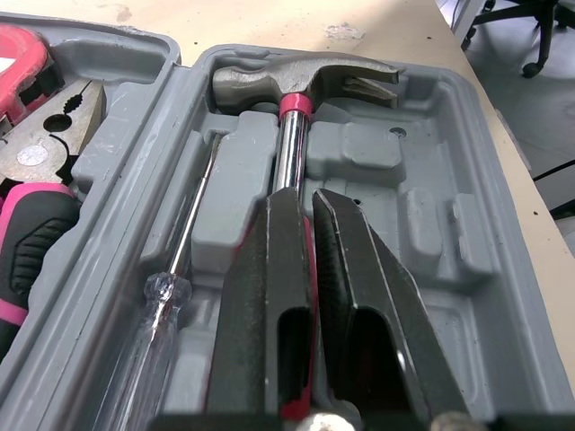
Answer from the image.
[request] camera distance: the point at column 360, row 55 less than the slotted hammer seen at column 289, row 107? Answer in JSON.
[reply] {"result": false}
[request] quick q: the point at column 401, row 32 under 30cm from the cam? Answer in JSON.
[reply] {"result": true}
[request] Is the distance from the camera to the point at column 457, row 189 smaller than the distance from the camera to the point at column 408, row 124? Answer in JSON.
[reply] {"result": true}
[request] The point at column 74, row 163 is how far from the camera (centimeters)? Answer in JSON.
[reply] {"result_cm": 12.7}
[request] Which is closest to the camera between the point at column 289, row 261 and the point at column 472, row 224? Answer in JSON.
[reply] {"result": "point at column 289, row 261"}
